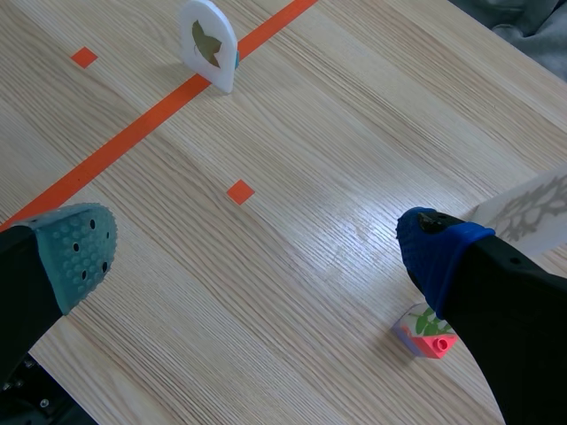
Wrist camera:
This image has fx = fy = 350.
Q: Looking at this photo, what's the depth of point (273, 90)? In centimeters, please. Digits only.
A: 37.2
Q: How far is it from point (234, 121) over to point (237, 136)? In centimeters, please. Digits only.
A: 1.8
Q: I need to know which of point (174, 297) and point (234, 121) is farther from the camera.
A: point (234, 121)
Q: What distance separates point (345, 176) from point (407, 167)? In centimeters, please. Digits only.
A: 7.0
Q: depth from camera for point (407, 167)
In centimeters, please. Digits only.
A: 36.4
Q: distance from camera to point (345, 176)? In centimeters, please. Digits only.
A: 35.1
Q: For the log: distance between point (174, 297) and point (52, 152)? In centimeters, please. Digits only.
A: 17.8
